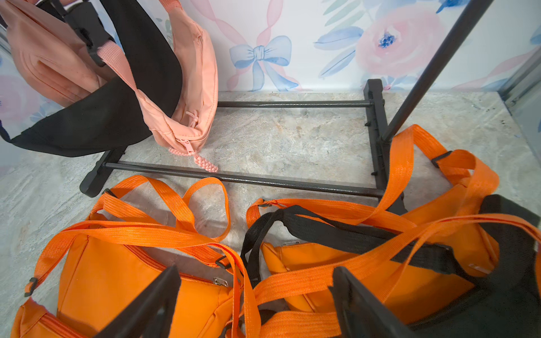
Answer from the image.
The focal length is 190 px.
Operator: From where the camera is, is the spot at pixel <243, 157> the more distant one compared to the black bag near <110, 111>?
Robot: Yep
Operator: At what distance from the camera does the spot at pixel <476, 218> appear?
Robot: Somewhere near 0.192 meters.
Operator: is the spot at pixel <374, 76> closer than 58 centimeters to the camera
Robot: Yep
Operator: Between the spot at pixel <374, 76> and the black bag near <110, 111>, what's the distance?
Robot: 0.522 meters
